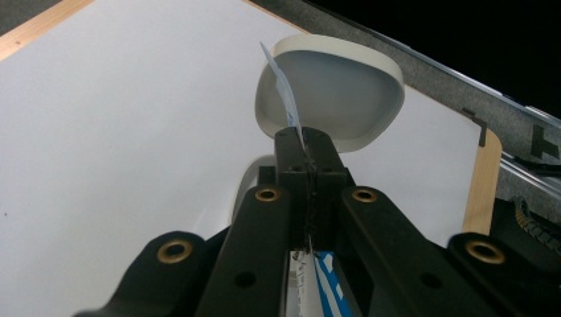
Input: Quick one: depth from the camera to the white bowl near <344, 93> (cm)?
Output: ~15.2 cm
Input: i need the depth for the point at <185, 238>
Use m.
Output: ~0.065 m
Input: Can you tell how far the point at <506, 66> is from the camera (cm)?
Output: ~117.3 cm
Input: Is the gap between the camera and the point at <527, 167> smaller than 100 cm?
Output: no
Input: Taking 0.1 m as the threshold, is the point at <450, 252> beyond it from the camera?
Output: no
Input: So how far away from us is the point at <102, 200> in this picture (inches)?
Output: ~9.9 in
